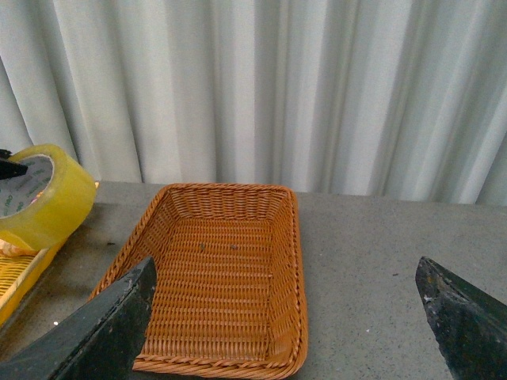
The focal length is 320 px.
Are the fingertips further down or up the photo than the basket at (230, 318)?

Up

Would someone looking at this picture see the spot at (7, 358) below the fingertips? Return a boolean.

True

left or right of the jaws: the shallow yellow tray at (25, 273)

left

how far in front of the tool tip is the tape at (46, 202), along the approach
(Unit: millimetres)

236

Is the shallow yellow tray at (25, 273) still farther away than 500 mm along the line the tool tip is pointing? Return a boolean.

False

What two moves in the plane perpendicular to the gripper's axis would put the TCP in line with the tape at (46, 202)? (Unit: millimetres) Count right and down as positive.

-252, 122

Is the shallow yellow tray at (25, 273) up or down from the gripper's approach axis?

down

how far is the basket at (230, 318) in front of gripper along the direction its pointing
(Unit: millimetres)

187

